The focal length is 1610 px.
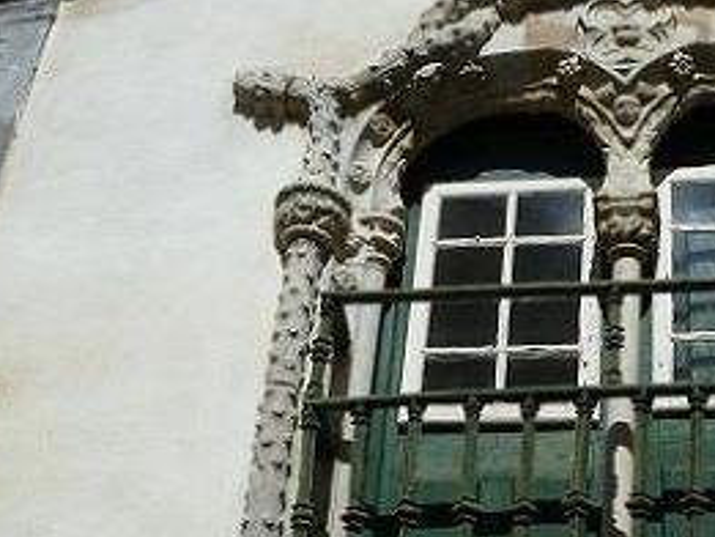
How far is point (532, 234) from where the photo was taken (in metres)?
5.59

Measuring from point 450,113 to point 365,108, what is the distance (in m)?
0.31

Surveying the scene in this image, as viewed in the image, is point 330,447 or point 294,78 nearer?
point 330,447

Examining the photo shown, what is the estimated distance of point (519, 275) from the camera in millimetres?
5482

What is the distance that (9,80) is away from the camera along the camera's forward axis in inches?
255

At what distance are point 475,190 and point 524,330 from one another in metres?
0.70

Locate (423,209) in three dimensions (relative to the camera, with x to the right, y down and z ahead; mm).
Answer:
(234, -210, 5800)

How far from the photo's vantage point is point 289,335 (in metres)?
5.11

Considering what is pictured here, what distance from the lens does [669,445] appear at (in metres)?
4.80

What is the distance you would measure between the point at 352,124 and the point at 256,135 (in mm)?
359

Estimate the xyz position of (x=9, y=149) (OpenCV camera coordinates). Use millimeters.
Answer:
(-1261, -432, 6177)

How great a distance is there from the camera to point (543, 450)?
4918mm

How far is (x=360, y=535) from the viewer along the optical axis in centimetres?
467

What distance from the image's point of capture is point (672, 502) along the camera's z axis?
4516 millimetres

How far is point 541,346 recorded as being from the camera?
5.17 m

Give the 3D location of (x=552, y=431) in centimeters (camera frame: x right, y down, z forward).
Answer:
(60, 50, 496)

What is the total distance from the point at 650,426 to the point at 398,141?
66.3 inches

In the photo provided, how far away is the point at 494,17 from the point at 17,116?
6.00ft

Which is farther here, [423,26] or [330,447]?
[423,26]

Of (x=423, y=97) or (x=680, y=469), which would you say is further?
(x=423, y=97)

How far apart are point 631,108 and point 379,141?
35.6 inches
